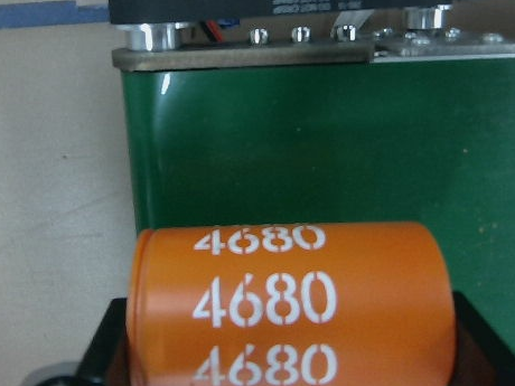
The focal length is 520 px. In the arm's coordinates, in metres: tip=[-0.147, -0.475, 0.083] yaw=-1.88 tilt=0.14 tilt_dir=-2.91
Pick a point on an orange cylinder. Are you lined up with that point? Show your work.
Orange cylinder: pixel (302, 307)
Spot straight below the gripper: (282, 310)
Gap right in the image ≈ 0.001 m
Gap up in the image ≈ 0.021 m
Image right, in the arm's axes = (cos(yaw), sin(yaw)) = (cos(-1.88), sin(-1.88)) = (-0.304, -0.953)
Image up, in the arm's axes = (-sin(yaw), cos(yaw)) = (0.953, -0.304)
Move = gap right × image right + gap up × image up = 0.001 × (-0.304, -0.953) + 0.021 × (0.953, -0.304) = (0.020, -0.007) m
Target = tip + move = (-0.147, -0.475) + (0.020, -0.007) = (-0.127, -0.482) m
Length of the move = √(0.020² + (-0.007)²) = 0.021 m
Lined up (within 0.02 m)? 0.021 ≥ 0.02, so no
